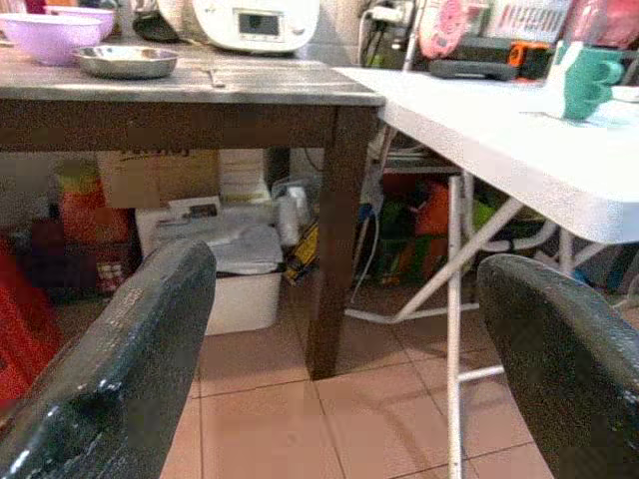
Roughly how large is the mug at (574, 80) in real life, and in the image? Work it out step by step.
Real size ≈ 8.6 cm
Endpoints: (548, 74), (611, 89)
Apparent size = sqrt((611 - 548)^2 + (89 - 74)^2) = 65 px
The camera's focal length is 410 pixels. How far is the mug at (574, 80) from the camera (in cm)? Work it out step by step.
Depth = focal length * real size / apparent size = 410 * 8.6 / 65 = 54.2 cm
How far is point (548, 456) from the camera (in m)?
0.07
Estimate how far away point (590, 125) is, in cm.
59.0
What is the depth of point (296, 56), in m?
0.99
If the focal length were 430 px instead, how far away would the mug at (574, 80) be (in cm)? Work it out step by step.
Depth = focal length * real size / apparent size = 430 * 8.6 / 65 = 56.9 cm
